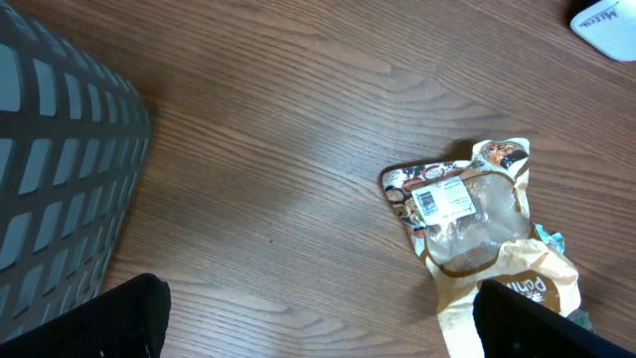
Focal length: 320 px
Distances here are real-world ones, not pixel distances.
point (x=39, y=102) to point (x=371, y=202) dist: 11.2 in
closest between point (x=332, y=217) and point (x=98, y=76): point (x=98, y=76)
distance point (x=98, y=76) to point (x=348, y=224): 10.1 in
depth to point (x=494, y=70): 13.8 in
